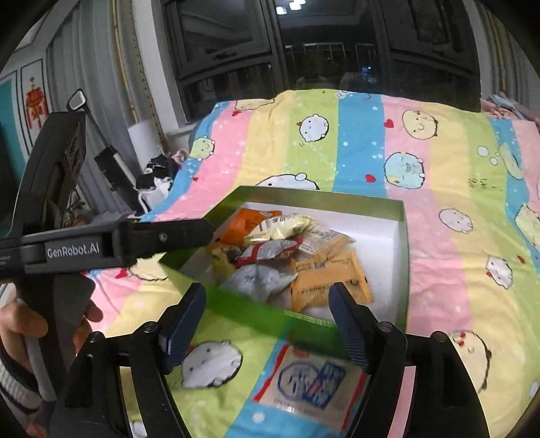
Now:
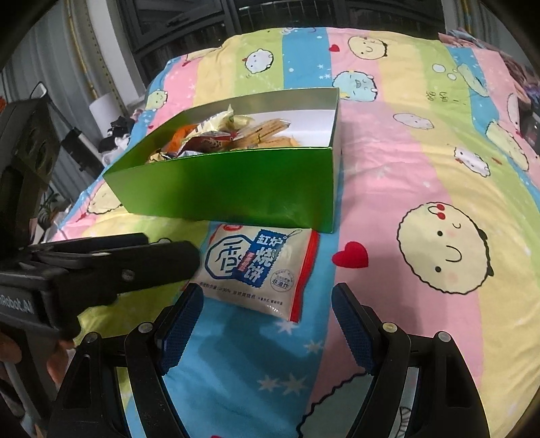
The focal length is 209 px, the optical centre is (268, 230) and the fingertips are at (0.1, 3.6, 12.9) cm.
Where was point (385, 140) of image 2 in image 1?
[432, 254]
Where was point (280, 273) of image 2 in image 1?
[340, 400]
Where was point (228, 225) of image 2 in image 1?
[296, 349]
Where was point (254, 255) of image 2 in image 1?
[320, 384]
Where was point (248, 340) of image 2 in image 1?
out of view
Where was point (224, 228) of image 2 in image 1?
[293, 352]
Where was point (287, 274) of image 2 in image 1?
[345, 401]
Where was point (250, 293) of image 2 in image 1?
[316, 413]
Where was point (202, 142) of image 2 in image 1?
[271, 252]
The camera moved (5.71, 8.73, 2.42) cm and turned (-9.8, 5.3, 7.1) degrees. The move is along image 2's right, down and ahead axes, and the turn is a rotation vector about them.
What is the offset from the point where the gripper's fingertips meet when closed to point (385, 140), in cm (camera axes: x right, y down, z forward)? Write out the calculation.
In image 1: (432, 254)
Lens distortion: too large to triangulate
Depth by eye ≈ 23.4 cm
Right of the camera ≈ 16.2 cm
Down from the camera ≈ -12.5 cm
Offset = (right, down, depth) − fingertips = (16.2, -12.5, 23.4) − (0.1, 3.6, 12.9) = (16.1, -16.1, 10.5) cm
Between the fingers? no
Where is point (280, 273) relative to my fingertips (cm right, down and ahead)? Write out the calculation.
In image 1: (340, 400)
Lens distortion: too large to triangulate
Depth by eye ≈ 13.1 cm
Right of the camera = (x − centre x) × depth ÷ focal length = (280 − 268) × 13.1 ÷ 209 = 0.8 cm
Down from the camera = (y − centre y) × depth ÷ focal length = (273 − 230) × 13.1 ÷ 209 = 2.7 cm
Offset = (right, down, depth) − fingertips = (0.8, 2.7, 13.1) − (0.1, 3.6, 12.9) = (0.7, -0.9, 0.2) cm
Between the fingers? yes
